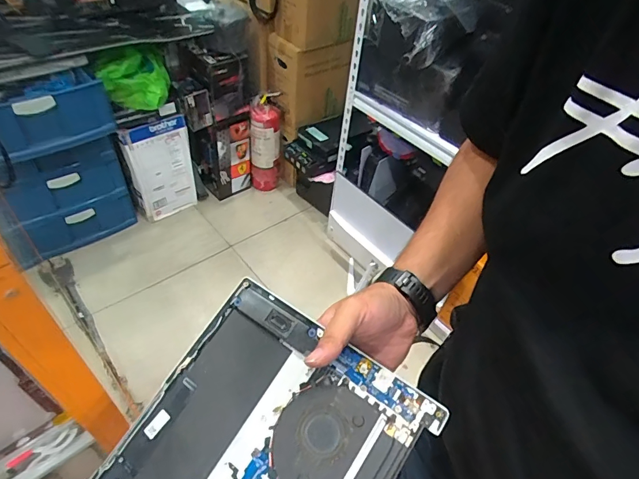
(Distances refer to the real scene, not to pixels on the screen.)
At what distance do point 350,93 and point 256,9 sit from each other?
2.063ft

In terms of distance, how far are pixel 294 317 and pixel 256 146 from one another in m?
1.585

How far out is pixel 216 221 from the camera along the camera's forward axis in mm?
1852

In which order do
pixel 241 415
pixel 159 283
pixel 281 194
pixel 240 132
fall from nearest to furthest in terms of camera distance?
1. pixel 241 415
2. pixel 159 283
3. pixel 240 132
4. pixel 281 194

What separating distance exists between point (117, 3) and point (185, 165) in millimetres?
632

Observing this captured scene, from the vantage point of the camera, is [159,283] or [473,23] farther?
[159,283]

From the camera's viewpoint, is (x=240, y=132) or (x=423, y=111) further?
(x=240, y=132)

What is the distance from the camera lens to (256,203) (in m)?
1.987

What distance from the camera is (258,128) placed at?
5.880 feet

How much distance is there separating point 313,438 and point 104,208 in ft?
5.319

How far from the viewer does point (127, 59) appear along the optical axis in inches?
54.26

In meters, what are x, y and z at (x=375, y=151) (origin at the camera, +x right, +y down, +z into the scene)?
(0.220, -0.347, 1.596)

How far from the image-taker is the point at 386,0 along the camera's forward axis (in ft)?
3.368

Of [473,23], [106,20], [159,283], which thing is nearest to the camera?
[473,23]

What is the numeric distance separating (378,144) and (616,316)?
56.09 inches

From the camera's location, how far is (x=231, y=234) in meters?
1.798

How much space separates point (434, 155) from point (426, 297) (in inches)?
37.32

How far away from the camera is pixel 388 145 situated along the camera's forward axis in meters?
1.525

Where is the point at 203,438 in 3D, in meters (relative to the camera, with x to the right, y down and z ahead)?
(-0.098, 0.168, 0.338)

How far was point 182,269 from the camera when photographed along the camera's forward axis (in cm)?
165.5

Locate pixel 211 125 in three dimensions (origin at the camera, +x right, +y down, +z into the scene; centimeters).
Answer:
(-45.3, -47.8, 167.9)

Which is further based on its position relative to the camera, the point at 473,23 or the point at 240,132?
the point at 240,132

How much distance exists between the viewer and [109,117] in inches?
53.20
